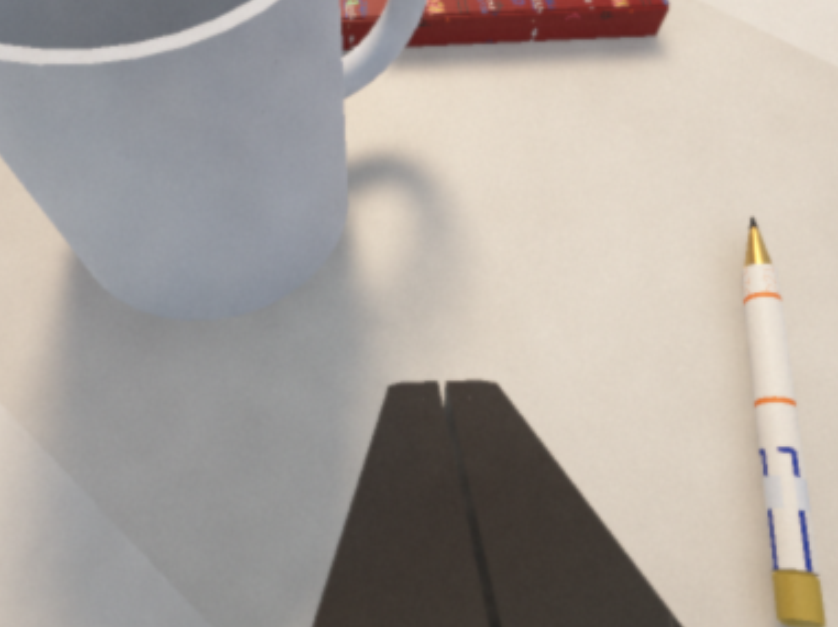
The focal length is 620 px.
the pen at [779, 445] vertical displacement from gripper boresight, wrist camera (millimetres; positive means down): 39
TCP lateral offset to the mug (millimetres; count left as positive): 41
alignment offset from the gripper's centerline to the spot at [331, 491] (millimetres; positive means left and down): 20, 48
